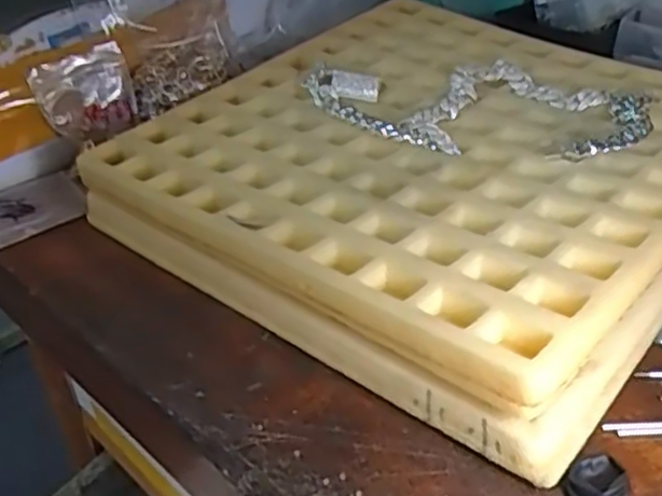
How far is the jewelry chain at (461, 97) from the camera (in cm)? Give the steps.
Opposite edges: (312, 101), (651, 115)
Physical size ≈ 17.7 cm
Size in pixels = √((651 − 312)² + (115 − 101)²) = 339 px
Focal length ≈ 730 px
Depth = focal length × physical size ÷ size in pixels = 730 × 17.7 ÷ 339 = 38.1 cm
